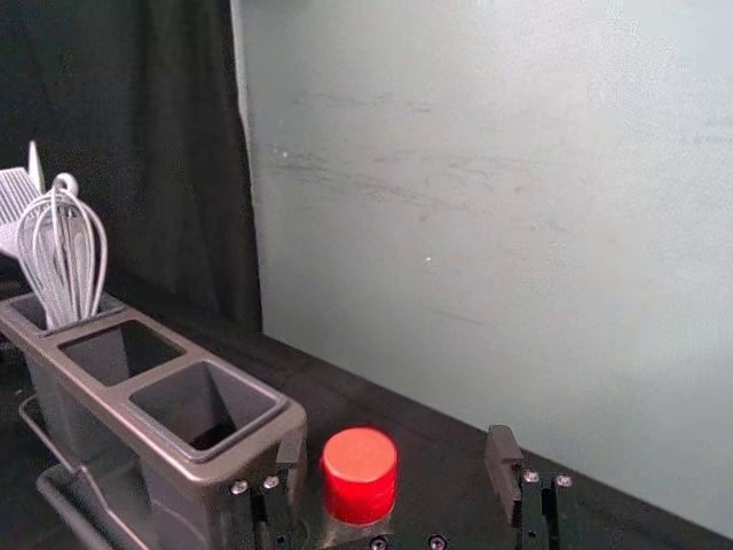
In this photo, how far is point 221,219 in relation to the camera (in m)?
0.924

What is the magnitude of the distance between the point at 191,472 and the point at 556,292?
59.9 cm

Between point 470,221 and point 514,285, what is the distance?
0.120 meters

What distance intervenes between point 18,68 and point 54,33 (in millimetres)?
76

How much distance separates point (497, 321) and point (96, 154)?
752 millimetres

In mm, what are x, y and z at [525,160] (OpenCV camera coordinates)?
(222, -160, 626)

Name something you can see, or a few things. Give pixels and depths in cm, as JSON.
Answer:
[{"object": "red cap", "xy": [361, 474], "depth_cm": 16.6}]

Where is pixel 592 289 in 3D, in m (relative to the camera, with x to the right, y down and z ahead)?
(0.317, 0.018, 0.627)

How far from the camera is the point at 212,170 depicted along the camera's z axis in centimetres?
89.2

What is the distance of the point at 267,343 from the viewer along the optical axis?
0.562 meters

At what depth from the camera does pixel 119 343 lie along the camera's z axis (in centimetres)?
28.0

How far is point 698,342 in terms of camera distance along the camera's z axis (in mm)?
573

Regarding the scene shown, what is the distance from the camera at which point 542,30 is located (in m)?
0.566

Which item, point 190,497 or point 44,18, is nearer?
point 190,497

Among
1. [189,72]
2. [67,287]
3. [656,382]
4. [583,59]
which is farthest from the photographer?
[189,72]

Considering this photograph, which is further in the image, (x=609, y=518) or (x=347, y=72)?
(x=347, y=72)

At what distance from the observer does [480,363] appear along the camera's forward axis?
0.770 meters

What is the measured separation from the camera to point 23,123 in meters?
0.714
